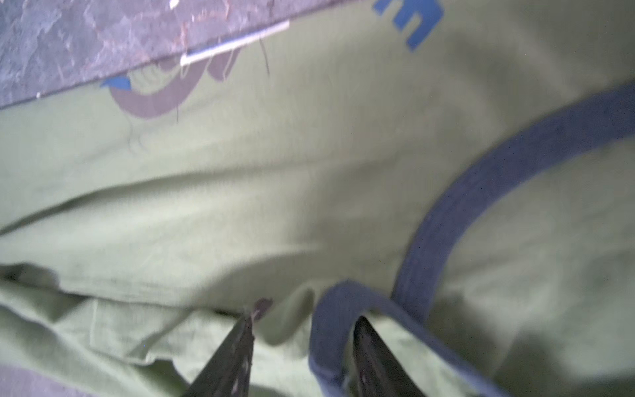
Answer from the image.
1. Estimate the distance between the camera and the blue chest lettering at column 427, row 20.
9.7 cm.
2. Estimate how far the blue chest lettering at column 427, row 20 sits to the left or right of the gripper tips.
5.6 cm right.
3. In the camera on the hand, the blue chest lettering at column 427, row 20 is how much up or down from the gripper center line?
10.9 cm up.
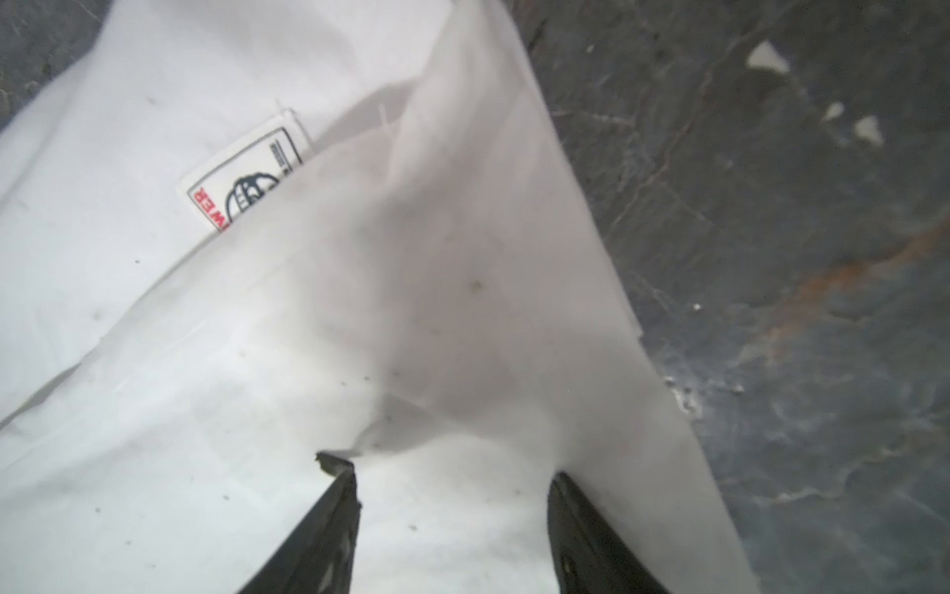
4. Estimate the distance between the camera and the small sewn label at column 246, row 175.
8.9 cm.
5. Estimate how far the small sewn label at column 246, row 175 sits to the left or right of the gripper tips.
5.5 cm left.
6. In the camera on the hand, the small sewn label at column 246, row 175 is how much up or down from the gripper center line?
7.4 cm up.
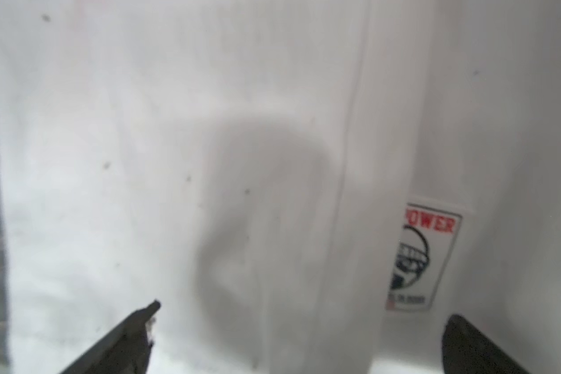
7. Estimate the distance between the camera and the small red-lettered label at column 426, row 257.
10.1 cm.
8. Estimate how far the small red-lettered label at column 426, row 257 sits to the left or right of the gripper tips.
4.4 cm right.
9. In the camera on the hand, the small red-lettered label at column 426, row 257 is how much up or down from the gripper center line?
1.3 cm up.
